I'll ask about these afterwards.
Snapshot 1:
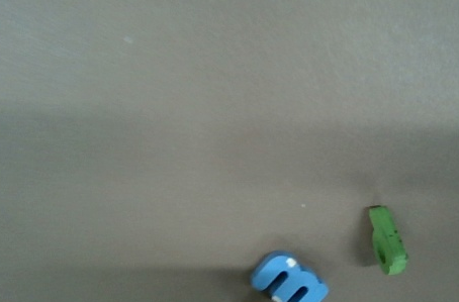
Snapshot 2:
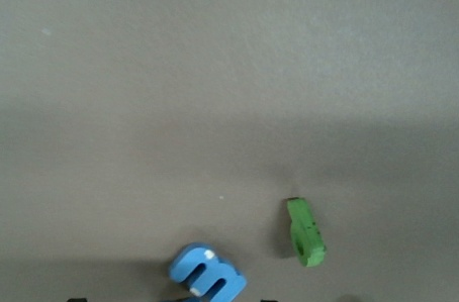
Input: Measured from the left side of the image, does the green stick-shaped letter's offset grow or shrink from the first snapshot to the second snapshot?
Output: shrink
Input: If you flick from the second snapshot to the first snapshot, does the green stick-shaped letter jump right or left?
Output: right
